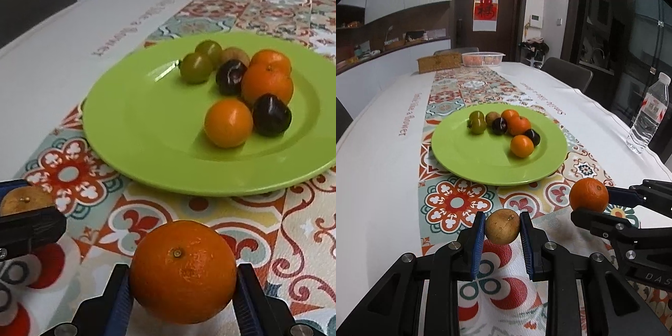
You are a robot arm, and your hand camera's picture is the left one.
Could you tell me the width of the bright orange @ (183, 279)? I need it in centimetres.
3.7 centimetres
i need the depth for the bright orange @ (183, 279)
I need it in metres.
0.099 metres
